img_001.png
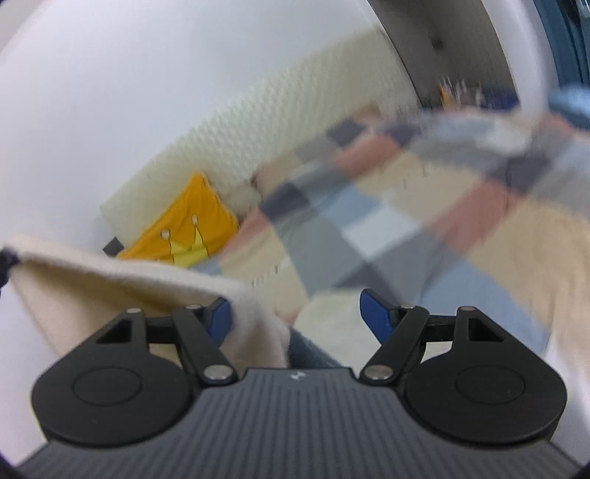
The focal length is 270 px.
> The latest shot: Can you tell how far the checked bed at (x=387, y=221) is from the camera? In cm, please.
The z-distance from the camera to the checked bed at (x=387, y=221) is 68.7 cm.
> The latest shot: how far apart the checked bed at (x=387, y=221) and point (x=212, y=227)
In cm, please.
In the real scene, the checked bed at (x=387, y=221) and point (x=212, y=227) are separated by 79.5 cm, point to point.
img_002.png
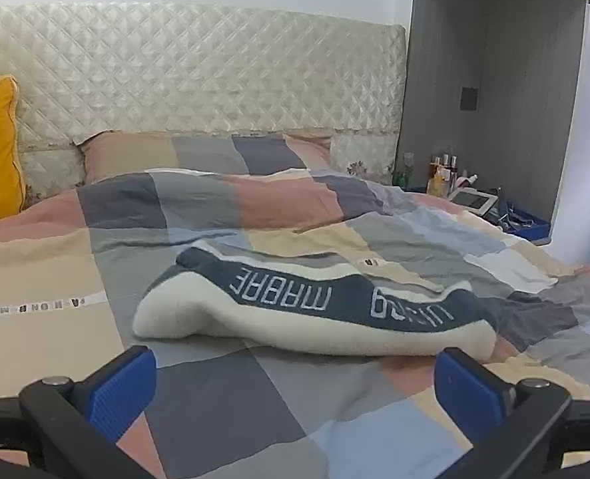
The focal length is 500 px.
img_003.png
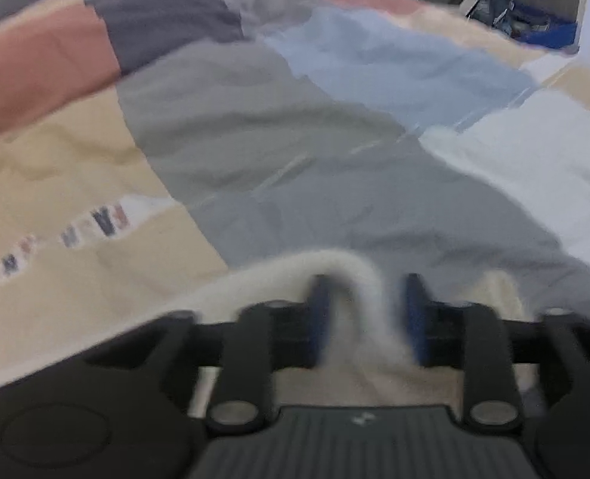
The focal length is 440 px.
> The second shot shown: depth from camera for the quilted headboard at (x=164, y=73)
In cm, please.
Relative to the camera, the quilted headboard at (x=164, y=73) sits at a depth of 132.3 cm.
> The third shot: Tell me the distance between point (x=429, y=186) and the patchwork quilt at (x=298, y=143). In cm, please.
The direct distance between point (x=429, y=186) and the patchwork quilt at (x=298, y=143) works out to 10.4 cm.
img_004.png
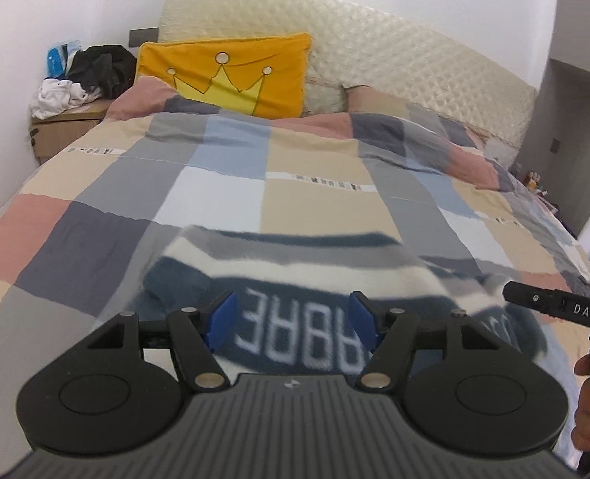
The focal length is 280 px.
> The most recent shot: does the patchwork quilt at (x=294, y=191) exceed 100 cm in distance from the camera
no
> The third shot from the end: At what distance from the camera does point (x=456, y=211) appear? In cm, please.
The camera is separated from point (x=456, y=211) by 133.3 cm.
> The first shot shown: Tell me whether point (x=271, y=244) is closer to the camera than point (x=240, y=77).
yes
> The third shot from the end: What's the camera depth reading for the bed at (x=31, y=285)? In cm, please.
The camera sees the bed at (x=31, y=285) at a depth of 80.5 cm.
